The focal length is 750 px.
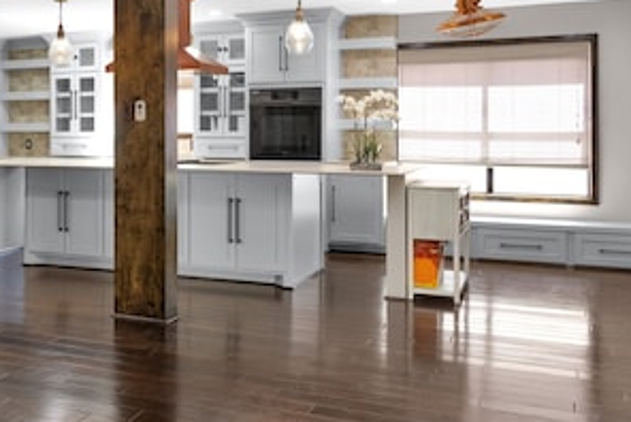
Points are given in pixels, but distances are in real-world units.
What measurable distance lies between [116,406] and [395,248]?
9.29 feet

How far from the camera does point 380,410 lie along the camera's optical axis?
3.27 m

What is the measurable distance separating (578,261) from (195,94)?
4336mm

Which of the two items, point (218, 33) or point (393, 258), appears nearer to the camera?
point (393, 258)

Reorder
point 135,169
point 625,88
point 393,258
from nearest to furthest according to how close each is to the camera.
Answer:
point 135,169
point 393,258
point 625,88

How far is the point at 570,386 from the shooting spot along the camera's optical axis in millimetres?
3722

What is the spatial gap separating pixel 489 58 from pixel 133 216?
4878 millimetres

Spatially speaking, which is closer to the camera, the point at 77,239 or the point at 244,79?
the point at 77,239

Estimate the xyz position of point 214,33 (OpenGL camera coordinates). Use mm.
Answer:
(-1166, 2043, -8426)

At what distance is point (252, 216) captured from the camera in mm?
5835

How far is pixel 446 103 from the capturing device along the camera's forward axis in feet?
27.2

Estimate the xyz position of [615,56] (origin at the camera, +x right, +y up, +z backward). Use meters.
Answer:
(2.85, 1.52, -7.76)

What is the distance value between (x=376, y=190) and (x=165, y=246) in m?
3.82

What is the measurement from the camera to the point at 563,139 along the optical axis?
8033mm

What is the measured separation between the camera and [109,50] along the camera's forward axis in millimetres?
8984

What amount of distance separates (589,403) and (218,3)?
16.8 feet

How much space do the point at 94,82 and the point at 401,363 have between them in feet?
21.1

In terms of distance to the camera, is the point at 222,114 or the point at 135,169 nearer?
the point at 135,169

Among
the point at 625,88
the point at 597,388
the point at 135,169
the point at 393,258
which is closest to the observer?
the point at 597,388

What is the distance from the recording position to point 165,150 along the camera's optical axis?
4.49 metres

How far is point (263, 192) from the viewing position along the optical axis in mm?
5786

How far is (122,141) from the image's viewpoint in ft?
14.9

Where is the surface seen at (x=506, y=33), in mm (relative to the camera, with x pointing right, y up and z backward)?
(1919, 1846, -8037)
